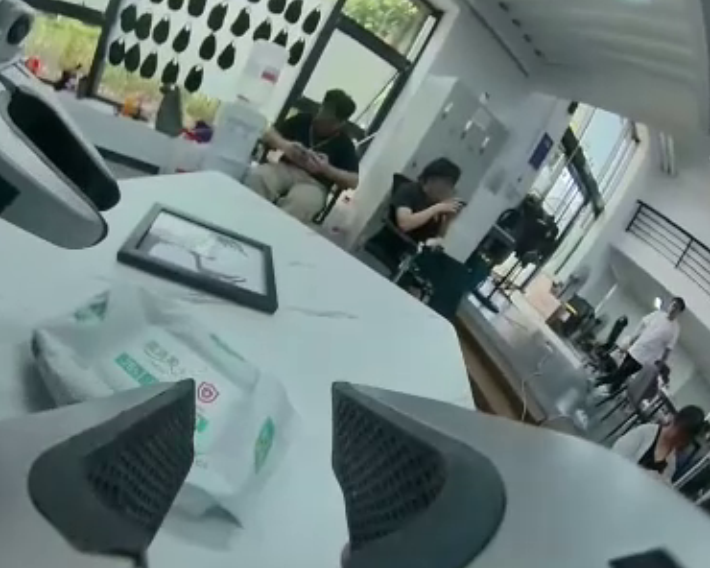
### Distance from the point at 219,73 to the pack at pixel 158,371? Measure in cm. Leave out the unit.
264.3

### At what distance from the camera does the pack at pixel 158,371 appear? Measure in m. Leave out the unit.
0.179

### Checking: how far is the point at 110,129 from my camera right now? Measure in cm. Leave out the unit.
147.8

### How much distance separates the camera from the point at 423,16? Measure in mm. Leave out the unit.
2223

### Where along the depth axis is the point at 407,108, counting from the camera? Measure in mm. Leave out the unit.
2413

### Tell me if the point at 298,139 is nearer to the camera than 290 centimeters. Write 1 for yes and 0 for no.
1

